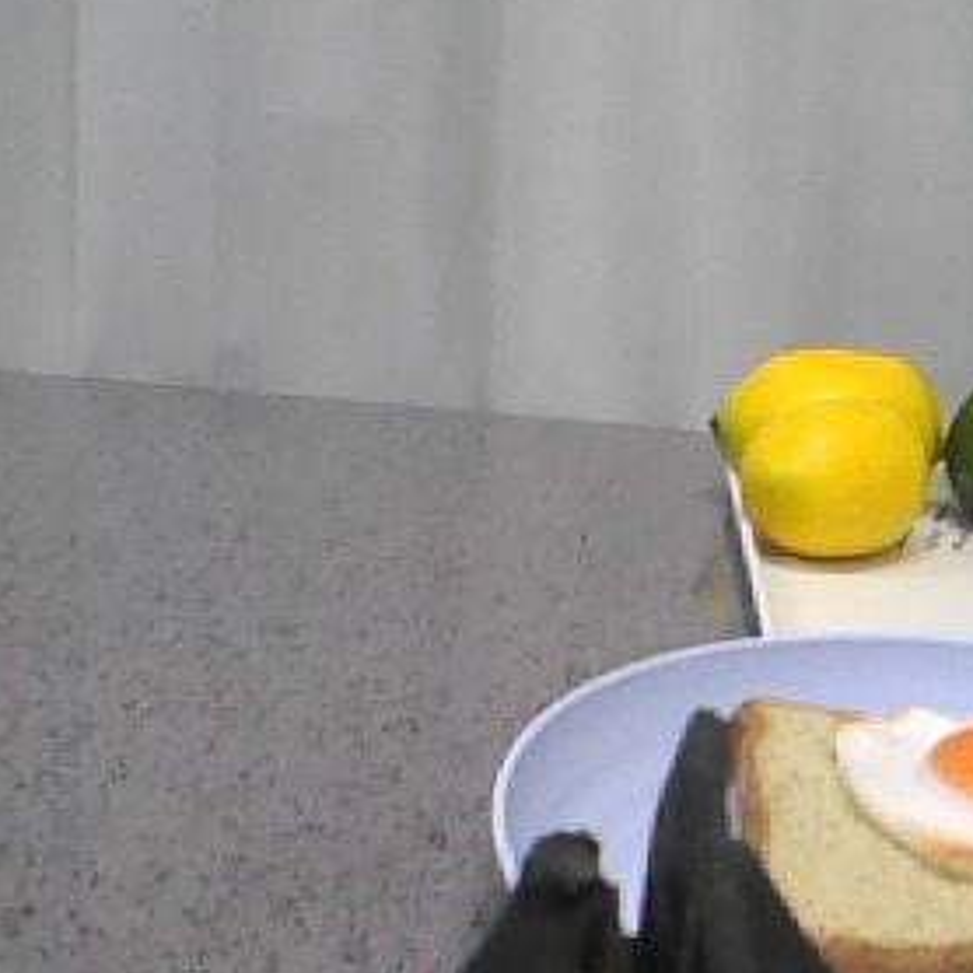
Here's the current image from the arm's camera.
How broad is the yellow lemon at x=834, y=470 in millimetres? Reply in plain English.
67 mm or so.
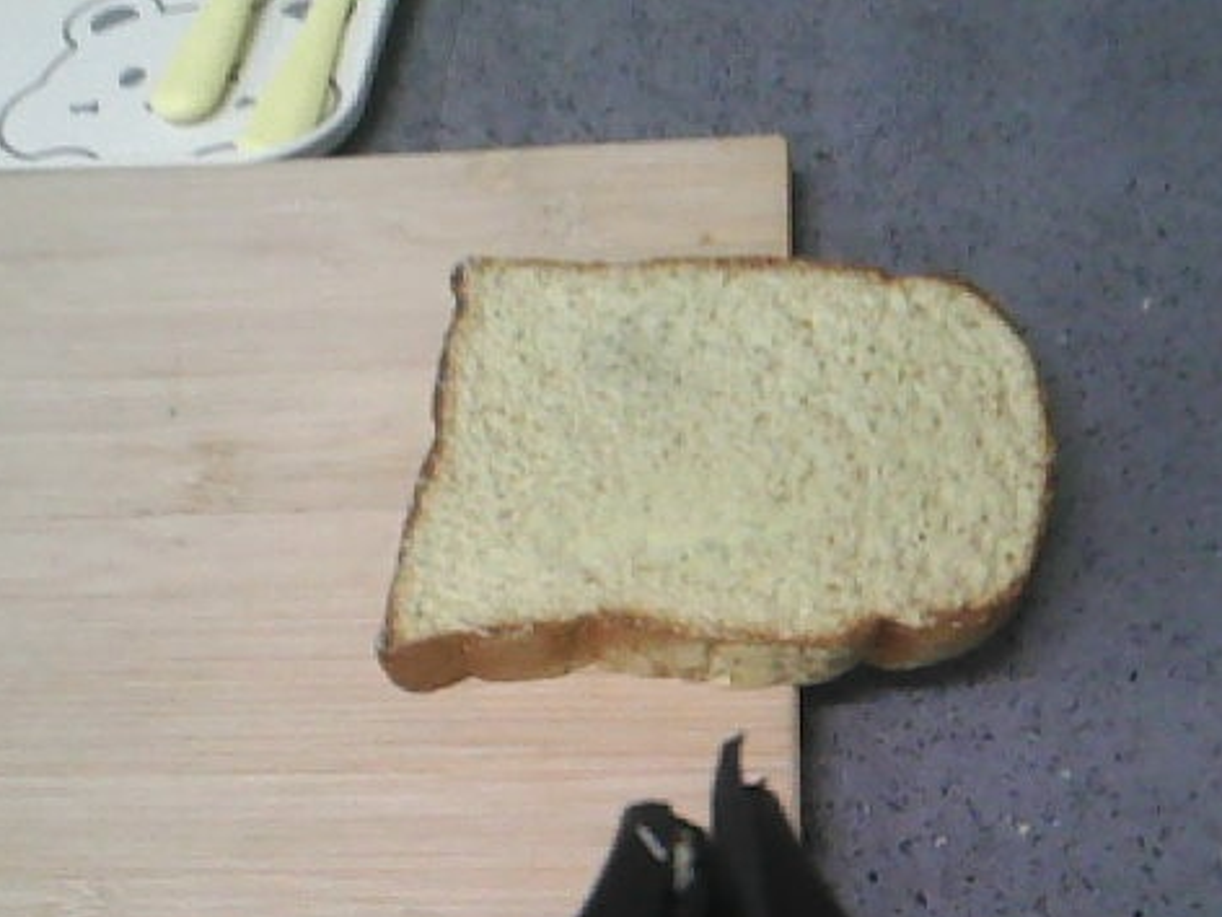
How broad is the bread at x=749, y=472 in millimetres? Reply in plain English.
139 mm or so.
